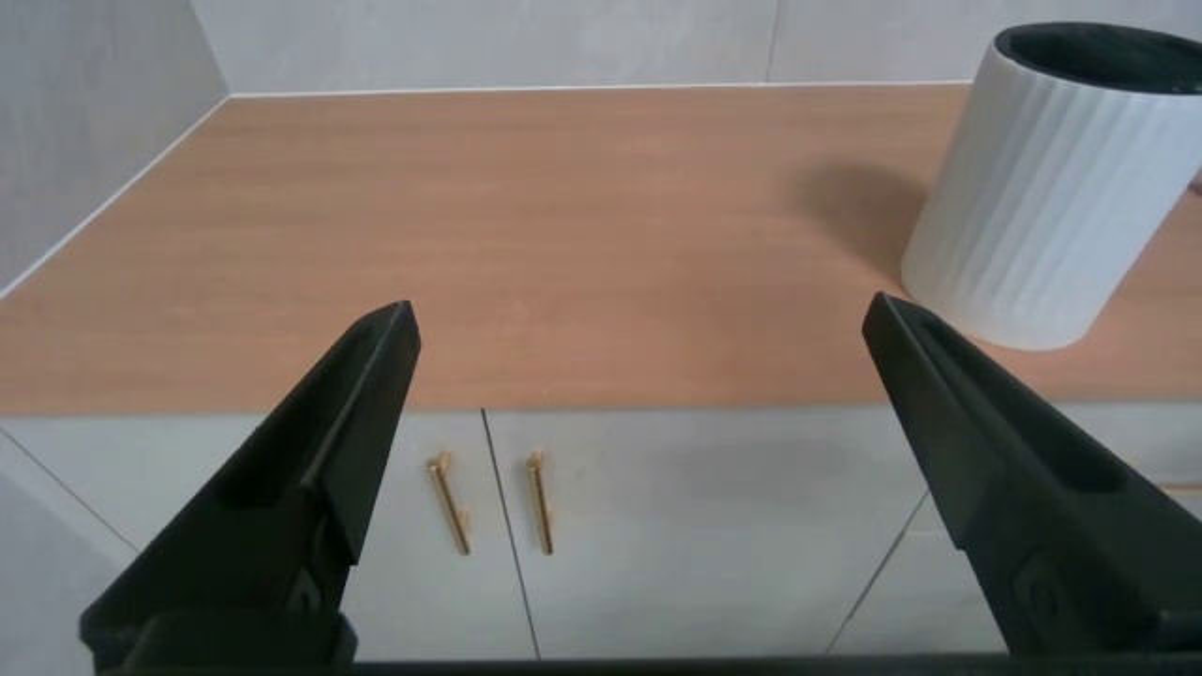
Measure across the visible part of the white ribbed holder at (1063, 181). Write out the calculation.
True size: about 18.8 cm
Opposite edges: (998, 343), (1101, 87)
Apparent size = sqrt((1101 - 998)^2 + (343 - 87)^2) = 276 px
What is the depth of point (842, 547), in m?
0.652
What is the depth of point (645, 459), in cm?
52.2
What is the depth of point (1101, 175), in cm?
37.5
